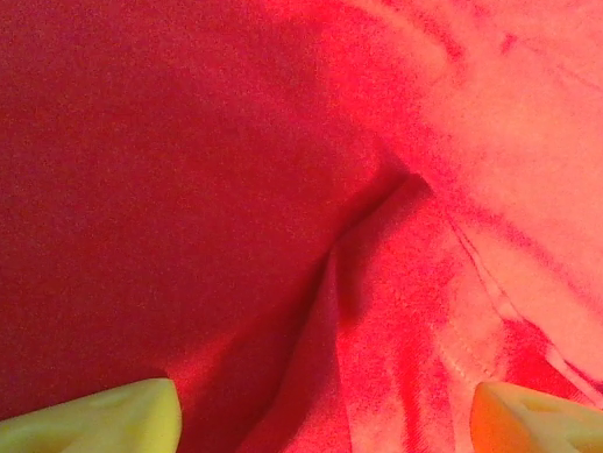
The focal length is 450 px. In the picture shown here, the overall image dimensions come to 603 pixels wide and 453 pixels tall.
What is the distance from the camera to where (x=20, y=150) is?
80mm

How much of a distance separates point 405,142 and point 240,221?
0.162ft

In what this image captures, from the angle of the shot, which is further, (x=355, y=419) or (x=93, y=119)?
(x=355, y=419)

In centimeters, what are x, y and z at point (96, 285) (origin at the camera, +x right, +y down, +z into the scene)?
(-3.9, 1.1, 8.6)

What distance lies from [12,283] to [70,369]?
19 millimetres

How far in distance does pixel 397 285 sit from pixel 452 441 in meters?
0.050

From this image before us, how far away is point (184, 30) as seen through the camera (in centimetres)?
9.2

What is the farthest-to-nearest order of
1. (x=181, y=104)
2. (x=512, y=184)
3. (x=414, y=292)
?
(x=512, y=184) → (x=414, y=292) → (x=181, y=104)

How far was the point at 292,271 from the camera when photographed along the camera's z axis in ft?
0.344

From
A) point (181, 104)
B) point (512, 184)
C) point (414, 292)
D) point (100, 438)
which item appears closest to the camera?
point (100, 438)

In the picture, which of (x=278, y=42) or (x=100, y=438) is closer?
(x=100, y=438)

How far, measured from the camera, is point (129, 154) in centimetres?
8.8

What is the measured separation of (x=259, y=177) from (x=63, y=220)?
3.9 cm

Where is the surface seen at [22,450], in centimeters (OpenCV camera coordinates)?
(-4.3, 3.4, 7.0)

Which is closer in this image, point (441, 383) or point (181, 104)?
point (181, 104)

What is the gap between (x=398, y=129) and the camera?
0.383 ft

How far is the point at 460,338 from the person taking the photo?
12.5 centimetres

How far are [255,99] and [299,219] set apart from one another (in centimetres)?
2.8

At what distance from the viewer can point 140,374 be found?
90mm

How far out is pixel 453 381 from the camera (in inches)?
4.91

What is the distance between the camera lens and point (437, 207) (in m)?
0.121

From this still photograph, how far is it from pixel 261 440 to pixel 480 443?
0.152 ft

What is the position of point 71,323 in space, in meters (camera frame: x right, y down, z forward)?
(-0.042, 0.018, 0.084)
